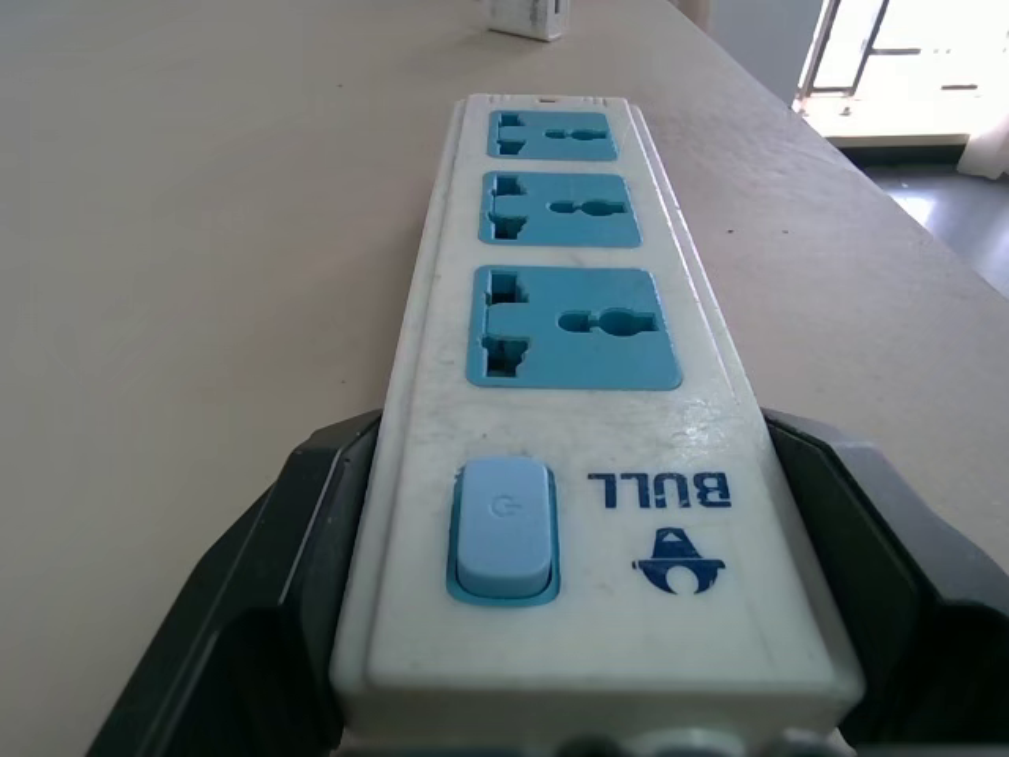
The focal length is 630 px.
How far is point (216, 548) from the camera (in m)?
0.066
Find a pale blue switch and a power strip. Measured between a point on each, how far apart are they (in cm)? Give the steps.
Pale blue switch: pixel (506, 540), depth ≈ 7.1 cm
Power strip: pixel (587, 560), depth ≈ 7.3 cm
Offset across the image ≈ 1.0 cm
Depth offset = 7.3 − 7.1 = 0.2 cm
Straight-line distance = √(offset across the image² + depth offset²) = √(1.0² + 0.2²) = 1.0 cm
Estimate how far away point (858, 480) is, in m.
0.072
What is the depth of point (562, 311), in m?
0.107
